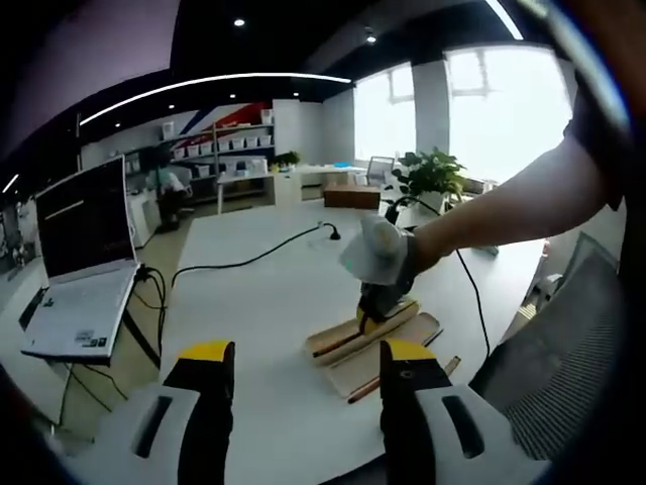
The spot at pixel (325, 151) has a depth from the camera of 5530 mm.
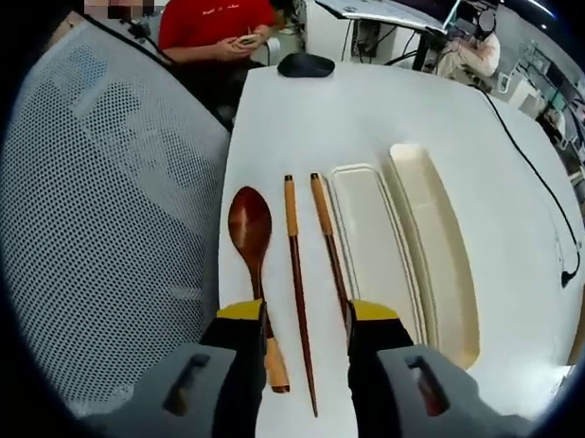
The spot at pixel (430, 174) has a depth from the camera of 168 mm.
